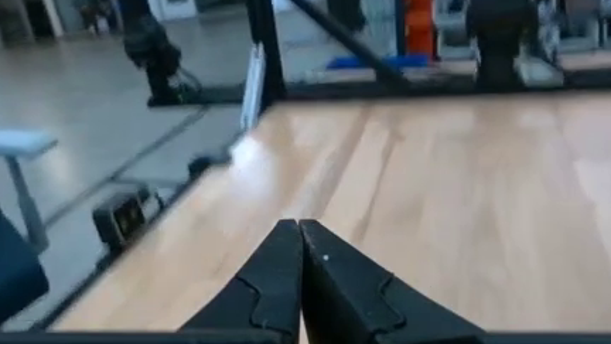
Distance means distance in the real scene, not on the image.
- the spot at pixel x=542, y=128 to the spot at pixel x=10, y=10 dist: 581.6 centimeters
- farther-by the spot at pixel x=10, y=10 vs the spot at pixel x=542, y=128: 417.1 centimeters
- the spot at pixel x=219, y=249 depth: 44.6 centimeters
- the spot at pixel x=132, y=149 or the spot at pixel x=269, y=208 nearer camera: The spot at pixel x=269, y=208
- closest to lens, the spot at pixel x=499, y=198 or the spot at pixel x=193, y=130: The spot at pixel x=499, y=198
